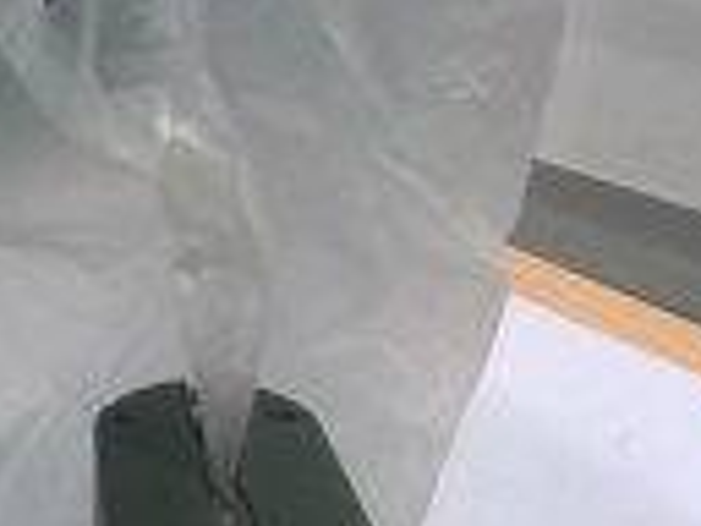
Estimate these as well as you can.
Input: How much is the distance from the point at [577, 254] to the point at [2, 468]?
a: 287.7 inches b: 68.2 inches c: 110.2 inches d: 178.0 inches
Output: b: 68.2 inches
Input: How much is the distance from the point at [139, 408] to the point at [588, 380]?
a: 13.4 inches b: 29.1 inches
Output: a: 13.4 inches
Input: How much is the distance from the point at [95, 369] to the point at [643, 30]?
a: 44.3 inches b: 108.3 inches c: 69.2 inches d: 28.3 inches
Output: c: 69.2 inches
